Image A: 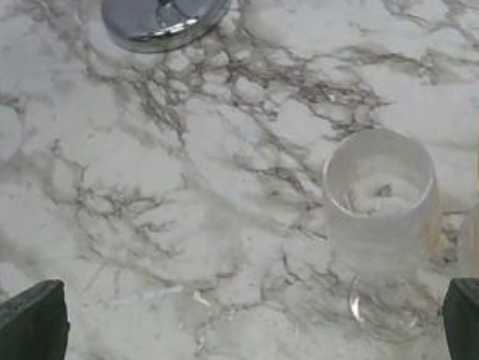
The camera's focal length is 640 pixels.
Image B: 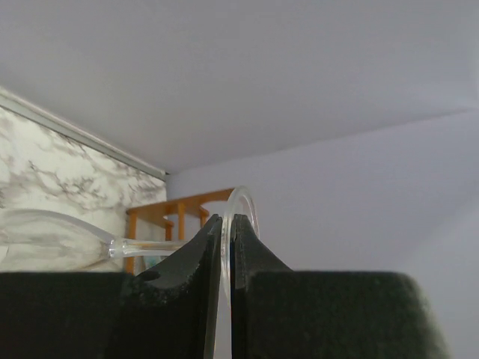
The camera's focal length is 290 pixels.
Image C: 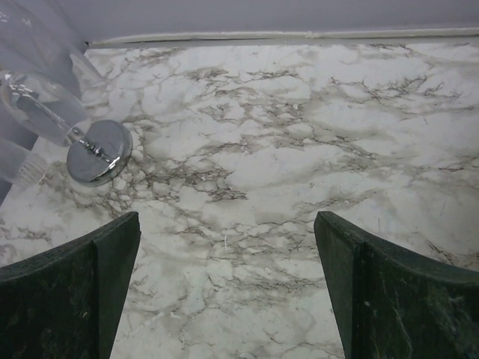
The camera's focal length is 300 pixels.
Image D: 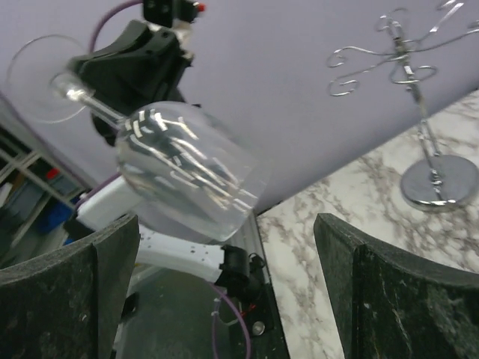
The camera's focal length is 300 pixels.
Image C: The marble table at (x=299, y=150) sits forty-eight centimetres from the camera.
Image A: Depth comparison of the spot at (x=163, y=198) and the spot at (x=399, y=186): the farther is the spot at (x=163, y=198).
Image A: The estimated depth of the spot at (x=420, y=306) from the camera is forty-six centimetres.
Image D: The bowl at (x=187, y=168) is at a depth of sixteen centimetres.
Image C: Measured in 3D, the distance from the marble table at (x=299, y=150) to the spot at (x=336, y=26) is twenty-seven centimetres.
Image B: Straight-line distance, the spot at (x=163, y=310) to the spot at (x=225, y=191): sixty-two centimetres.
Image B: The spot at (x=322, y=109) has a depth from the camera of seventy centimetres.
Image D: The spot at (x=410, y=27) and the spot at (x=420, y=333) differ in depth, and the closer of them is the spot at (x=420, y=333).
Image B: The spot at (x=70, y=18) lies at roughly thirty-nine centimetres from the camera.
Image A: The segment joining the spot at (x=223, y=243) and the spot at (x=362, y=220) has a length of twenty-four centimetres.
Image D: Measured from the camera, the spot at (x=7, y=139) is two hundred twenty-two centimetres away.
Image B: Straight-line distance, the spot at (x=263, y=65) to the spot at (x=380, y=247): fifty-four centimetres.
